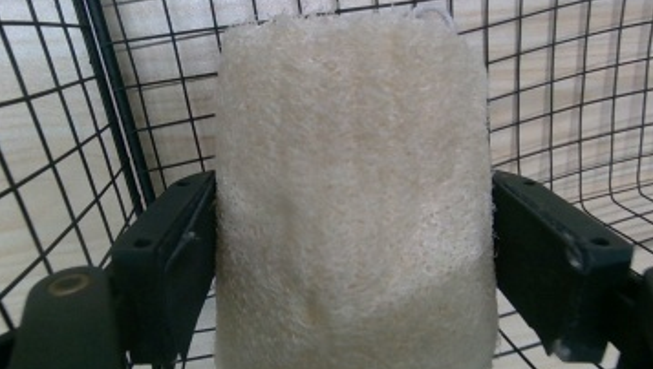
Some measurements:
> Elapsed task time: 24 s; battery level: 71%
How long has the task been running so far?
24 seconds
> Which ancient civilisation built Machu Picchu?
The Inca
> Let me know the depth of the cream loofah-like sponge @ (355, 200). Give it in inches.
2.8
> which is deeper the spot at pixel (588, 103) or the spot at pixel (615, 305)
spot at pixel (588, 103)
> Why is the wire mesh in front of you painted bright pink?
It isn't pink; it's dark.
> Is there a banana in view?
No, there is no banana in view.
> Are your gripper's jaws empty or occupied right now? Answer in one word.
Occupied
